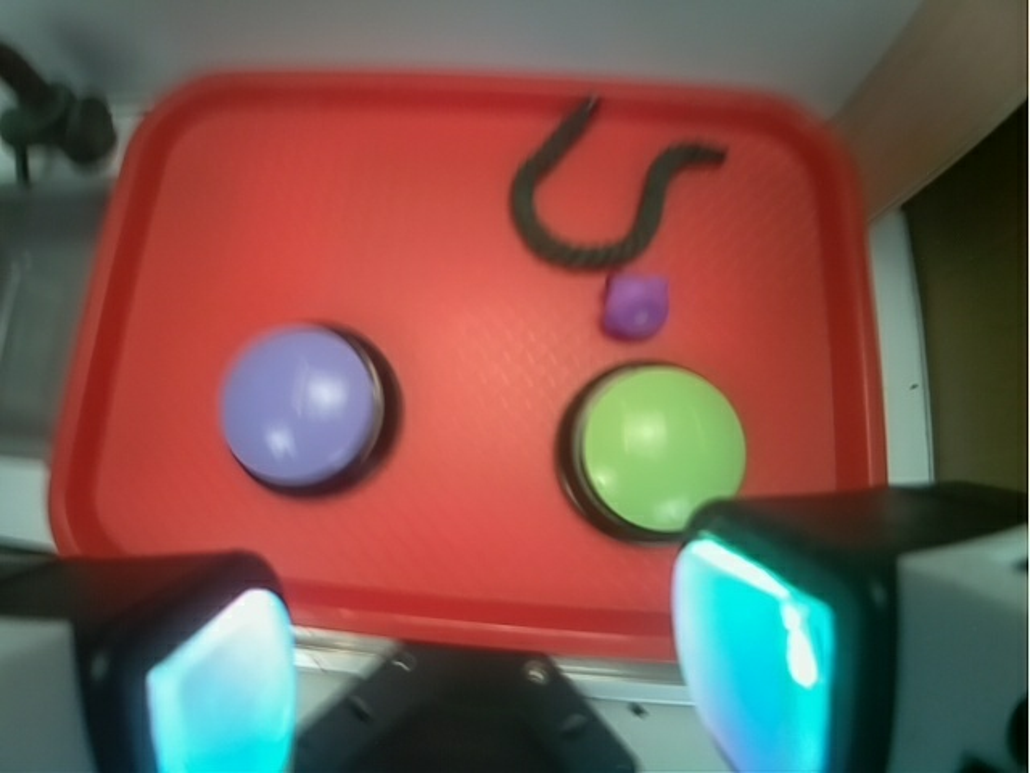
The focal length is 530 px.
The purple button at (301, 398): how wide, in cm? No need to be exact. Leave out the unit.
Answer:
7
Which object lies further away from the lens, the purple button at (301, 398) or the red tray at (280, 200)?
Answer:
red tray
